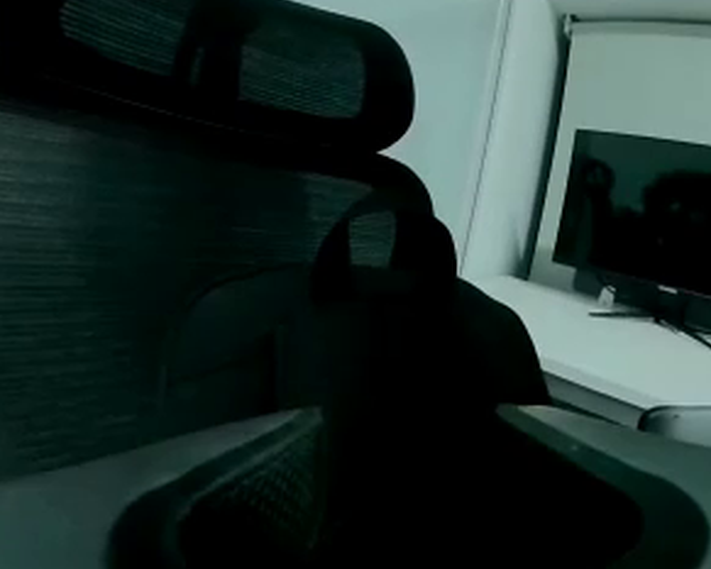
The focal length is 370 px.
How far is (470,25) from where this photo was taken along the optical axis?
757 mm

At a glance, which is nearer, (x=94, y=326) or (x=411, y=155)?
(x=94, y=326)

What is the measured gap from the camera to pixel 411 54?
661mm

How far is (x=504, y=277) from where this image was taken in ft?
3.763

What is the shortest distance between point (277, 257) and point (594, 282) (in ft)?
3.336

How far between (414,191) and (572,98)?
3.732 feet

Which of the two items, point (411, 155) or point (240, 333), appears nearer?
point (240, 333)

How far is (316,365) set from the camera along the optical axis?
22.1 centimetres

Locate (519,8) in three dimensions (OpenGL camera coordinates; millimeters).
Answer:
(486, 846, -868)

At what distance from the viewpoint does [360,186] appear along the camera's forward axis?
39.1cm

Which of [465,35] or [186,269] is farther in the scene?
[465,35]

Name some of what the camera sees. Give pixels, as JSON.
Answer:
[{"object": "dark strap", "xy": [397, 443]}, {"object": "black mesh chair", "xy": [42, 250]}]

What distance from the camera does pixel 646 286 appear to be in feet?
2.519

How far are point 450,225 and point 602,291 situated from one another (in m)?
0.509

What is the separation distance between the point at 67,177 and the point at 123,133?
0.052 m

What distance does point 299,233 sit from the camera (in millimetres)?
355

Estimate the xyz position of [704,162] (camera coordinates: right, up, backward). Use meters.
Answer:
(0.815, 0.267, -0.605)

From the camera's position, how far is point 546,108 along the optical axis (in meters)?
1.158
